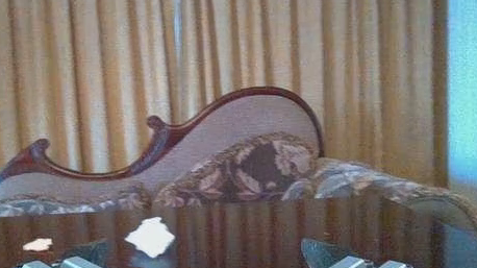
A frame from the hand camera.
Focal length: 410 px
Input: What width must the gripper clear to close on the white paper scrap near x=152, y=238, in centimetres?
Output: 5.1
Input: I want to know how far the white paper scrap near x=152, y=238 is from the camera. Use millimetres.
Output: 558
